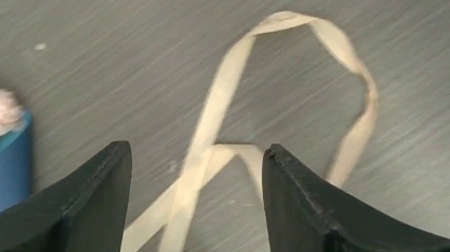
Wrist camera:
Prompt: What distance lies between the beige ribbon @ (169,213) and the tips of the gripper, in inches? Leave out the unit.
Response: 13.8

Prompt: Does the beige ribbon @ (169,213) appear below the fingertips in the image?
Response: yes

